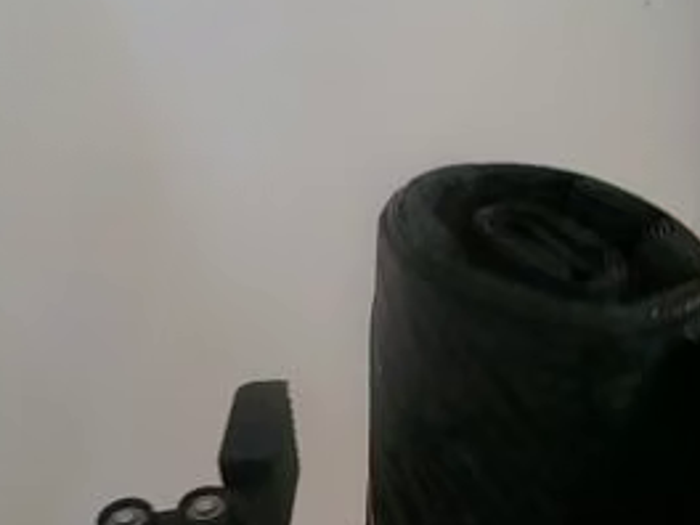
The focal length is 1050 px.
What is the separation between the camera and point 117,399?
0.941 feet

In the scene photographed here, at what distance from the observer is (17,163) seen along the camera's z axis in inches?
9.98

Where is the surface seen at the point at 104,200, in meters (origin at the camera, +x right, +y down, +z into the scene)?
(-0.062, -0.016, 0.278)

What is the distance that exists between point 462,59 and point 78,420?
0.757 feet

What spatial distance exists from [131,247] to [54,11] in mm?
65

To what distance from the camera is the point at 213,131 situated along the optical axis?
309mm

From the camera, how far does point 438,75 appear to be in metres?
0.41

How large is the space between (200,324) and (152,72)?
7.5 cm

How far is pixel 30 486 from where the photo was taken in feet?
0.85

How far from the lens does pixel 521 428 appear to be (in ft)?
0.44

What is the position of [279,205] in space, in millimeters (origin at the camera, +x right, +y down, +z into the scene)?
(-22, -18, 341)

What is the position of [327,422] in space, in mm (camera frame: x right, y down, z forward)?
(-8, 57, 372)

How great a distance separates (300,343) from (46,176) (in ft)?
0.40

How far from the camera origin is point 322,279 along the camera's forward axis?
363 mm

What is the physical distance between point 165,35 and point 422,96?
0.14 metres

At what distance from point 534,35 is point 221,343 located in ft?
0.81

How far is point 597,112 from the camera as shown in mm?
585

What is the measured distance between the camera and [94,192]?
27.5 centimetres
